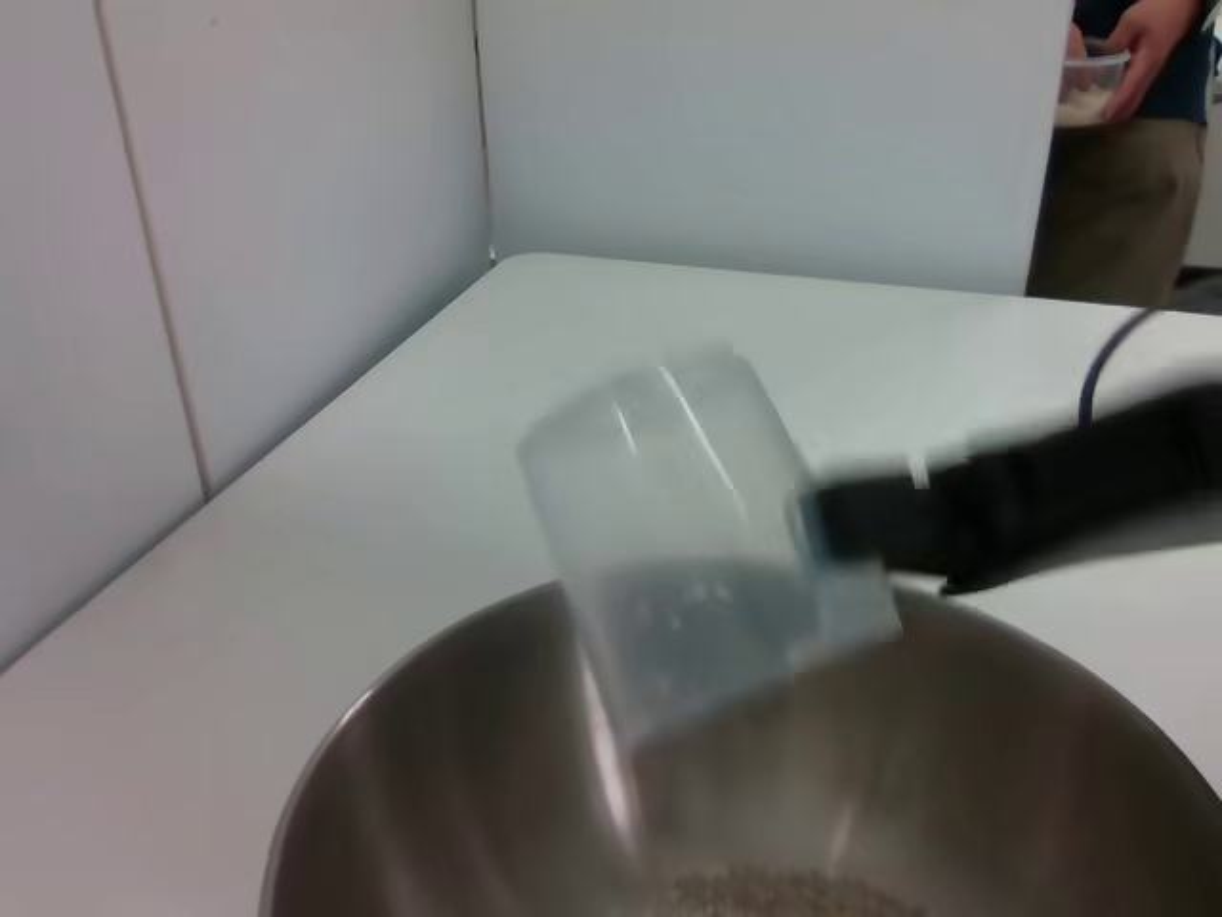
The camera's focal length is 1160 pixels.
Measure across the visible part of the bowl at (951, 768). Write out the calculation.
Real size ≈ 20.7 cm
Edge pixels: (317, 751), (1179, 751)
Size in the image = 1179 - 317 = 862 px
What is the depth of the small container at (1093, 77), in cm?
92.8
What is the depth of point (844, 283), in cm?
78.1
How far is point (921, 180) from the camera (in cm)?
75.6
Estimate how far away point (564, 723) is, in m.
0.35
